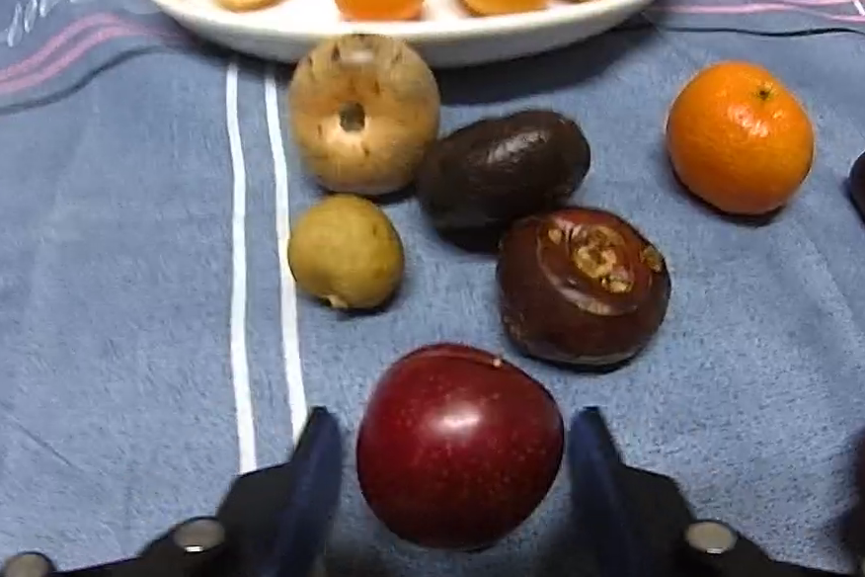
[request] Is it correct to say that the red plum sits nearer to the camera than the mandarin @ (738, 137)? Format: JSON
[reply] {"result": "yes"}
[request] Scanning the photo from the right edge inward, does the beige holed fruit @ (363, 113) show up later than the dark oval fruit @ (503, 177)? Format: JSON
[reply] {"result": "yes"}
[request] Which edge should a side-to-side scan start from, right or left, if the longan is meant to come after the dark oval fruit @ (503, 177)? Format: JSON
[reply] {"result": "right"}
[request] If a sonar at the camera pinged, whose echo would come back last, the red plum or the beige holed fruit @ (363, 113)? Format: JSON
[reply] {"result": "the beige holed fruit"}
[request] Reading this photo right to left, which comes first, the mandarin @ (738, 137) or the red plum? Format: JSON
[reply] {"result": "the mandarin"}
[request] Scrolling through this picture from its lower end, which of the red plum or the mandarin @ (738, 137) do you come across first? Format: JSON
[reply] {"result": "the red plum"}
